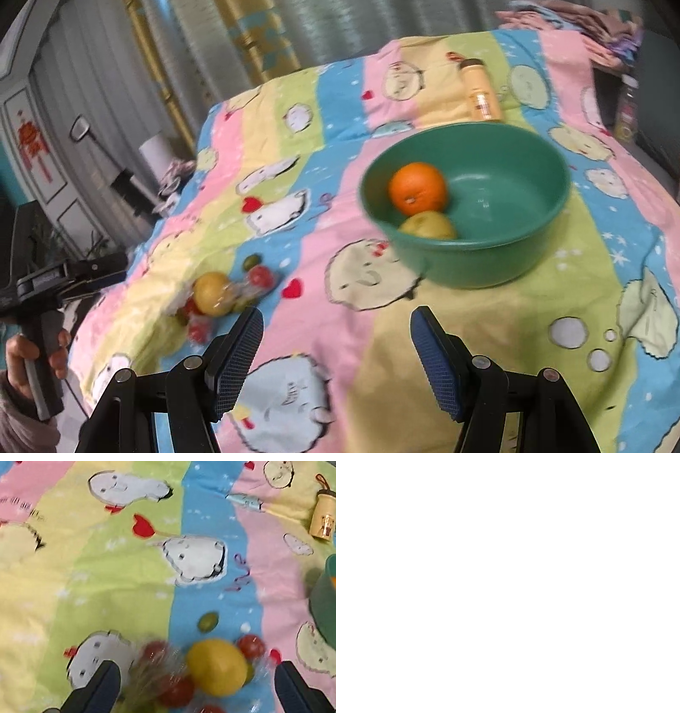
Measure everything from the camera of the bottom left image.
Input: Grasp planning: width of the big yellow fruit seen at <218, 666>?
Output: 5.2 centimeters.
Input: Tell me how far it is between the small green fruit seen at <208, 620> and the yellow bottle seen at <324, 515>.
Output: 50.5 centimeters.
